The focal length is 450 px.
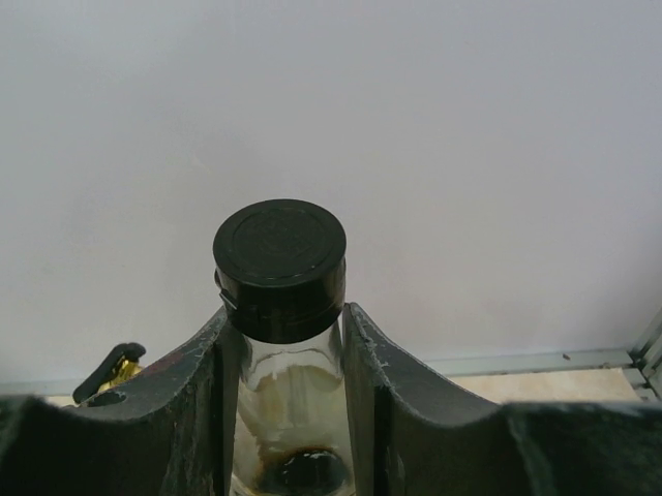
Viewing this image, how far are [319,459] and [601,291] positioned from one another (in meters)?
0.536

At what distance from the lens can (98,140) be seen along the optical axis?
380mm

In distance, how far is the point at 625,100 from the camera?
395mm

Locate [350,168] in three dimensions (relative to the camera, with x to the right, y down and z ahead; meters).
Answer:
(0.017, -0.074, 0.420)

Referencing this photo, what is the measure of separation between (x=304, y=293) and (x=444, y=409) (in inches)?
1.55

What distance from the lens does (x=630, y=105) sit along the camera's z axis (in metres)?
0.400

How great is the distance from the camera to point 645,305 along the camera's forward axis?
1.891 ft

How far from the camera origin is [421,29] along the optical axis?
0.346 metres

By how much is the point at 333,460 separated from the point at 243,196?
32.5 cm

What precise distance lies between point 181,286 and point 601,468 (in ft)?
1.665

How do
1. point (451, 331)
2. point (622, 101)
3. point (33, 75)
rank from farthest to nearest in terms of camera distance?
1. point (451, 331)
2. point (622, 101)
3. point (33, 75)

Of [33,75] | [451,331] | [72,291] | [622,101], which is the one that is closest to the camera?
[33,75]

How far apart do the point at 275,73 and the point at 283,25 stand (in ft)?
0.121

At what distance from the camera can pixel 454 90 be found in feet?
1.244

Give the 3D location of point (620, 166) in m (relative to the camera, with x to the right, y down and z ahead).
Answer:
(0.276, -0.078, 0.440)

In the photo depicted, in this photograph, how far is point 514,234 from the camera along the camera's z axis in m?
0.487

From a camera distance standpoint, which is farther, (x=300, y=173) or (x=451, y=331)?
(x=451, y=331)

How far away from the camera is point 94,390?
210 millimetres

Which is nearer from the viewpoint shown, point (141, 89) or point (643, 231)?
point (141, 89)

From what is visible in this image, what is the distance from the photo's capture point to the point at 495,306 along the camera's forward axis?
56.2cm

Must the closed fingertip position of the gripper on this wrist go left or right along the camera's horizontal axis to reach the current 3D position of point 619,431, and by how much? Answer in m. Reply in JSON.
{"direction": "right", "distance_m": 0.034}

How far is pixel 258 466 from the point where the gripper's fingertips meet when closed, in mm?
49

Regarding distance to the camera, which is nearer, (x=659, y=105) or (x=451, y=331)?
(x=659, y=105)

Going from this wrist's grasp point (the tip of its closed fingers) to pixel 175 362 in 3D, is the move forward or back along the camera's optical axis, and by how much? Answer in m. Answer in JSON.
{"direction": "back", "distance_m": 0.057}

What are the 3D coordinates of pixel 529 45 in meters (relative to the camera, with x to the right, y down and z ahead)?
(0.156, -0.160, 0.360)

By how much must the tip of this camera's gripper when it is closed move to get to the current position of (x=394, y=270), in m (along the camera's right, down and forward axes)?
(0.083, 0.004, 0.362)

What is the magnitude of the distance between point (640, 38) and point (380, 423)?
0.417 m
